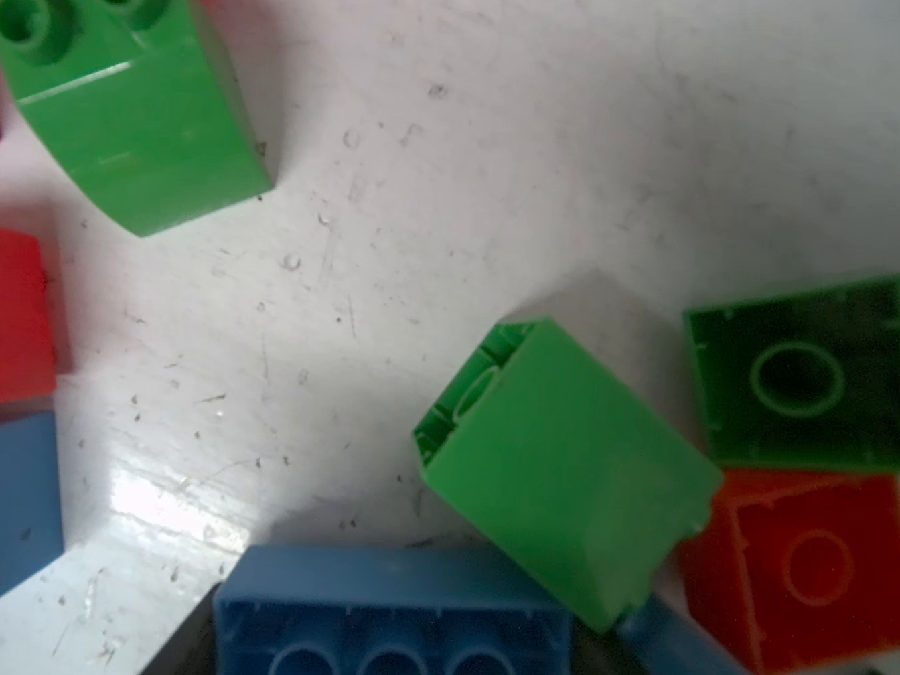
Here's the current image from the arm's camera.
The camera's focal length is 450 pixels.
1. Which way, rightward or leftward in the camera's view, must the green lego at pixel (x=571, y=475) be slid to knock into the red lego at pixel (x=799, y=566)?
rightward
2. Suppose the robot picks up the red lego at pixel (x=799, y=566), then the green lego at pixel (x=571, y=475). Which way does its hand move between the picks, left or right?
left
